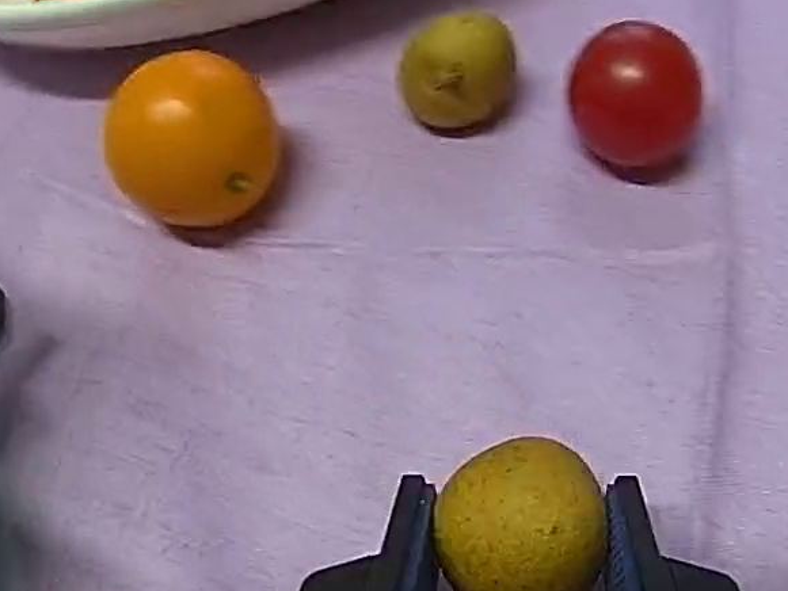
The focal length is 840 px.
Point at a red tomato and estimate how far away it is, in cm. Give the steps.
Location: (636, 96)
Opposite edges: (627, 178), (643, 20)
Span in pixels = √((643 - 627)² + (178 - 20)²) = 159 px
Real span ≈ 3.3 cm
Distance from the camera = focal length × real span / span in pixels = 840 × 3.3 / 159 = 17.4 cm
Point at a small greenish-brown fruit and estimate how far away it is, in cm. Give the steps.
Location: (457, 69)
Opposite edges: (457, 12), (457, 133)
Span in pixels = 133 - 12 = 121 px
Real span ≈ 2.7 cm
Distance from the camera = focal length × real span / span in pixels = 840 × 2.7 / 121 = 18.7 cm
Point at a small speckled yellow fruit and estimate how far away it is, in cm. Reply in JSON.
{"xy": [521, 530], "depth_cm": 10.6}
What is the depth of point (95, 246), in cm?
17.4
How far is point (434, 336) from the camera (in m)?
0.156
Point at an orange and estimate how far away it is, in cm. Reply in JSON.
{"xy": [193, 137], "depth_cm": 15.5}
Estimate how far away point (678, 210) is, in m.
0.170
